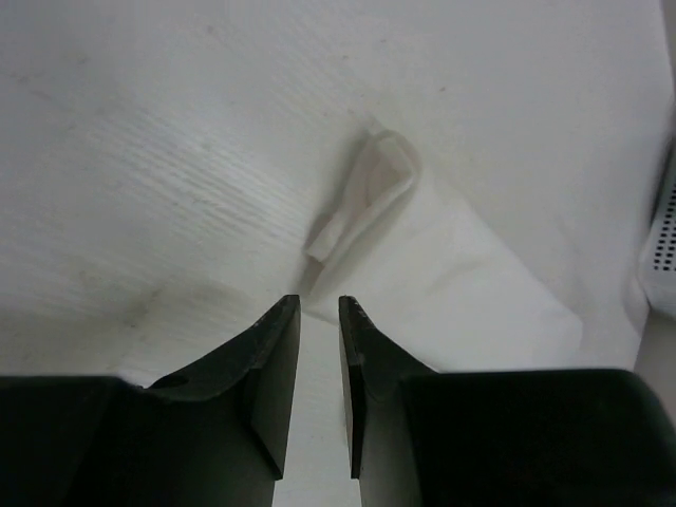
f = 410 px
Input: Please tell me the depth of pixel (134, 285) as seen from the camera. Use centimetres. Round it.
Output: roughly 15 centimetres
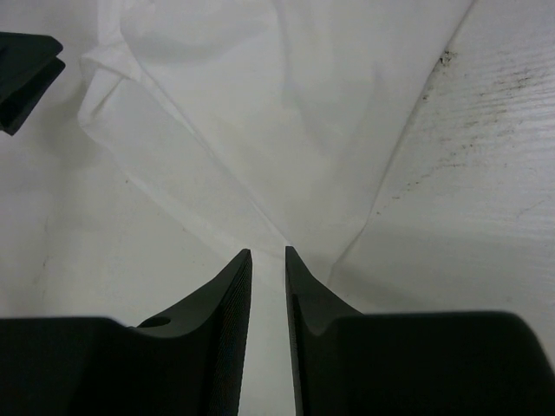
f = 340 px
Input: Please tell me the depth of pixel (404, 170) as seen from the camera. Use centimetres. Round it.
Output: roughly 17 centimetres
